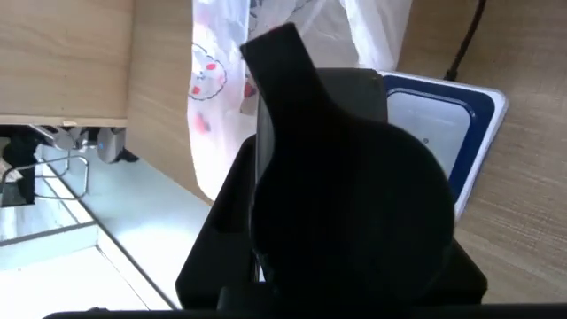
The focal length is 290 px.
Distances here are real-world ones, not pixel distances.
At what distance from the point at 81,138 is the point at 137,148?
70.74 inches

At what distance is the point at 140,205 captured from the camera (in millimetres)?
2171

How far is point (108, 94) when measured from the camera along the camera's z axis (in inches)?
24.16

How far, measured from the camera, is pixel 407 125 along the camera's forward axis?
0.721 feet

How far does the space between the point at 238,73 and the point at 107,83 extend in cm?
41.4

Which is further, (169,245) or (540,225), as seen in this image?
(169,245)

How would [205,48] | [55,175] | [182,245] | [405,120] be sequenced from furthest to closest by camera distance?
[55,175] > [182,245] > [205,48] > [405,120]

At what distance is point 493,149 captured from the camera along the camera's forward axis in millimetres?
240

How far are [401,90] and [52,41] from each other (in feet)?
1.972

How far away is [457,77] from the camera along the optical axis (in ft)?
0.833

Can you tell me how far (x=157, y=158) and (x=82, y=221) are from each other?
267.0 cm

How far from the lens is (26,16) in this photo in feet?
1.556

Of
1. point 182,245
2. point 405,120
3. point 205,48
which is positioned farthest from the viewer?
point 182,245

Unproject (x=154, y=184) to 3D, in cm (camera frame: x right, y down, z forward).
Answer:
(-90.6, 18.3, 203.7)

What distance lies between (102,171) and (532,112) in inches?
116.55

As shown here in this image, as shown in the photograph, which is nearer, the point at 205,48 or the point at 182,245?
the point at 205,48

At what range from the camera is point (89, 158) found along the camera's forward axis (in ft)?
8.870

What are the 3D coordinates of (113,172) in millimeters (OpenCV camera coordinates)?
(-1427, 114, 2430)

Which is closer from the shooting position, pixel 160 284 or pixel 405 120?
pixel 405 120

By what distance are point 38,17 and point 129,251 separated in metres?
2.194

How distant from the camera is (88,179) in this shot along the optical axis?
2752mm

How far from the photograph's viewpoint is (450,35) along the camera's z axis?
25.7 centimetres

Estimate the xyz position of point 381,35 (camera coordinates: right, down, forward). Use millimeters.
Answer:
(80, -100, 235)
